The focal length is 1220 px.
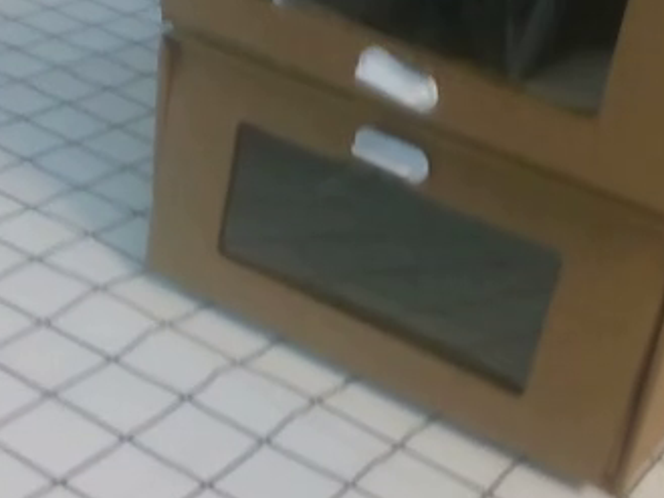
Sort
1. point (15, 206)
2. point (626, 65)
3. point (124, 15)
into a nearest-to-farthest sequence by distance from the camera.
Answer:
point (626, 65) → point (15, 206) → point (124, 15)

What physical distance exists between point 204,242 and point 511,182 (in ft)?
0.63

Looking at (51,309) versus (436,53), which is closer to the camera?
(436,53)

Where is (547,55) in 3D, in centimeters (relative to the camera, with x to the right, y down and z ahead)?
(8.3, -7.4, 47.0)

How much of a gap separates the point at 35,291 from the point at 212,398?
128 mm

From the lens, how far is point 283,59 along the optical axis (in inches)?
21.72

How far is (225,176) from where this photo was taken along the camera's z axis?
0.60m

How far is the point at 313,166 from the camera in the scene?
56.5 centimetres

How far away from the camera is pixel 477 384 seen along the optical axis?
1.795 feet

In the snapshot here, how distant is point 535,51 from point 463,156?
0.06m

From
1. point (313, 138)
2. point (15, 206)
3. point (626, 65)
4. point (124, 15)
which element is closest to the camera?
point (626, 65)

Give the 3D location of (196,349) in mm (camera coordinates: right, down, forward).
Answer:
(-67, 50, 602)

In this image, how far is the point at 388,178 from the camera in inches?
21.10

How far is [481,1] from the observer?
482 millimetres

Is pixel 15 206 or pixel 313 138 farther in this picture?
pixel 15 206

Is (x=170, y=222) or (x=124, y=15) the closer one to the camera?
(x=170, y=222)

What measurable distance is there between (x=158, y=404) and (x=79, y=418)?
0.04 meters

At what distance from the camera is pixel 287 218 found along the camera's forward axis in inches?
23.04

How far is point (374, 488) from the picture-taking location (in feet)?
1.71

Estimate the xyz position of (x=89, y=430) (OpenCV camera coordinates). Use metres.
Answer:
(-0.107, 0.081, 0.541)

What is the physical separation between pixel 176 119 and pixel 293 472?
0.630ft

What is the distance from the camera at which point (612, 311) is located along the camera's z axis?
0.49m

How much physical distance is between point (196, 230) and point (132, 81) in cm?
28.9
